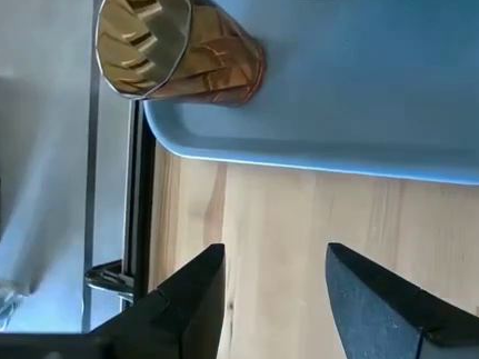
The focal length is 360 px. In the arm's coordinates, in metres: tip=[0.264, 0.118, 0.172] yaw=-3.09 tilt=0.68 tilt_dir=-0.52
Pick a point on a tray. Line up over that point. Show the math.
Tray: at (430, 88)
Where the gripper would land: (403, 224)
Gap right in the picture ≈ 0.019 m
Gap up in the picture ≈ 0.094 m
Picture right, in the arm's axes = (cos(yaw), sin(yaw)) = (cos(-3.09), sin(-3.09)) = (-0.999, -0.052)
Picture up, in the arm's axes = (-sin(yaw), cos(yaw)) = (0.052, -0.999)
Move = gap right × picture right + gap up × picture up = 0.019 × (-0.999, -0.052) + 0.094 × (0.052, -0.999) = (-0.014, -0.095) m
Target = tip + move = (0.264, 0.118) + (-0.014, -0.095) = (0.250, 0.023) m
Length of the move = √((-0.014)² + (-0.095)²) = 0.096 m
Lined up already (within 0.02 m)? 0.096 ≥ 0.02, so no
